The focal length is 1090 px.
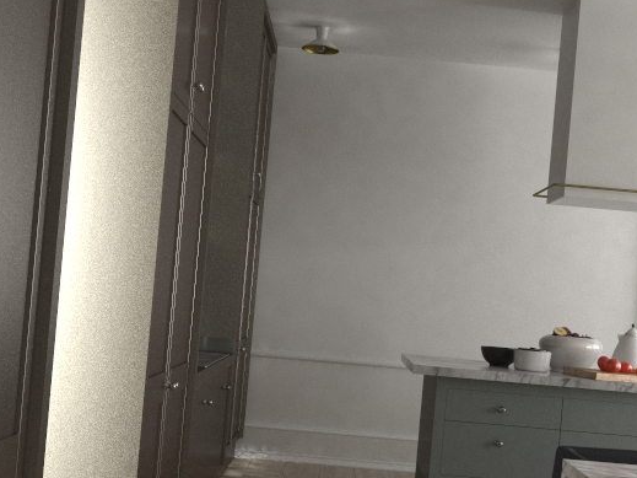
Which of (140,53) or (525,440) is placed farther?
(525,440)

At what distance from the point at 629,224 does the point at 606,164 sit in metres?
1.68

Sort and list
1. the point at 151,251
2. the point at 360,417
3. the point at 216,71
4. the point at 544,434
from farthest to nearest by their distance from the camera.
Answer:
the point at 360,417 > the point at 544,434 > the point at 216,71 > the point at 151,251

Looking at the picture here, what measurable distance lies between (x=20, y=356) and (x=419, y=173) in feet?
15.3

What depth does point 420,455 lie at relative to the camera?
15.9 ft

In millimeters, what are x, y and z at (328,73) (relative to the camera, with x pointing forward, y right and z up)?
(6342, 58, 955)

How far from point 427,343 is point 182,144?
3.22 metres

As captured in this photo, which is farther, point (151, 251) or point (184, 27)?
point (184, 27)

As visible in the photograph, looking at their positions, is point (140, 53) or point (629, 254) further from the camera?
point (629, 254)

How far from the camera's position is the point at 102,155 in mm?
2868

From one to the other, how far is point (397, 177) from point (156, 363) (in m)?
3.34

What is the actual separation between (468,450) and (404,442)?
6.10 ft

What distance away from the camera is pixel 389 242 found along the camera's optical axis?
6.28 metres

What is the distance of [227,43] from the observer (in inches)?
208

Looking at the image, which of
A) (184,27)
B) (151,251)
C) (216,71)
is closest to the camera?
(151,251)

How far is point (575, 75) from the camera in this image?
4715 mm

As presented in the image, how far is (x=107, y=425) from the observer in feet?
9.28

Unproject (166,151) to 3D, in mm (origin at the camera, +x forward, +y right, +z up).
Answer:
(2878, -397, 227)

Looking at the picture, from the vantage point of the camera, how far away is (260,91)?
18.9 feet

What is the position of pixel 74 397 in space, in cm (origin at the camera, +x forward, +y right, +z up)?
(283, -63, -41)

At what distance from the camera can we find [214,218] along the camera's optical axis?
525cm

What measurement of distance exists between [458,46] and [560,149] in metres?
1.28

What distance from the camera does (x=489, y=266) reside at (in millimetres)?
6261
